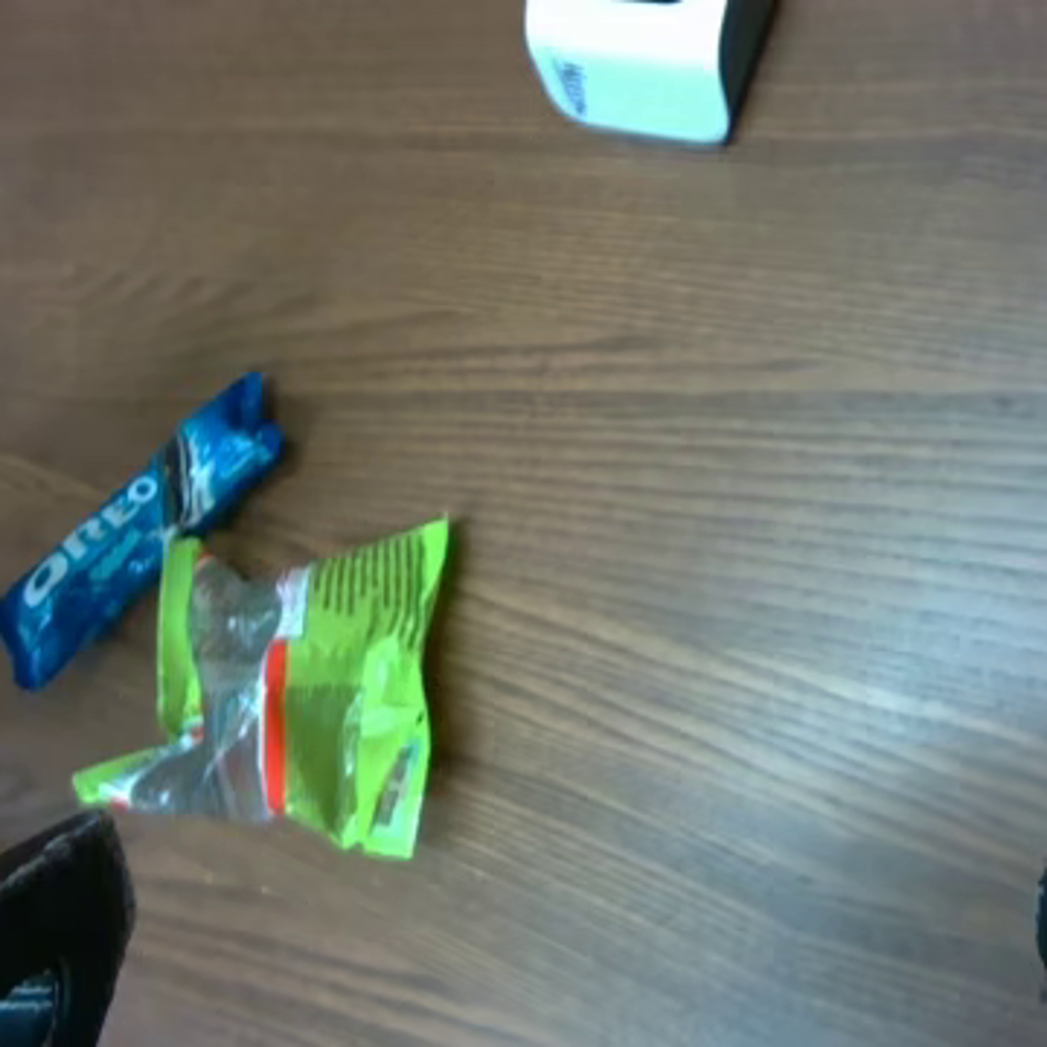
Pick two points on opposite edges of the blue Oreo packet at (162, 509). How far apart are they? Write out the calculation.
Actual size ~ 17.3 cm
Opposite edges: (9, 650), (262, 418)
Size in the image = sqrt((262 - 9)**2 + (650 - 418)**2) = 343 px
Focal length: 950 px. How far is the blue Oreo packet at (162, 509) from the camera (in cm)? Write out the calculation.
Distance = focal length * actual size / size in the image = 950 * 17.3 / 343 = 47.9 cm
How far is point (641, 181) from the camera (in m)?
0.43
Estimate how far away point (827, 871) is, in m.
0.34
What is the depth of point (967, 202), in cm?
37.0
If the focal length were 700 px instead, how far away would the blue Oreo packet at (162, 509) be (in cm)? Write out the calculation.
Distance = focal length * actual size / size in the image = 700 * 17.3 / 343 = 35.3 cm
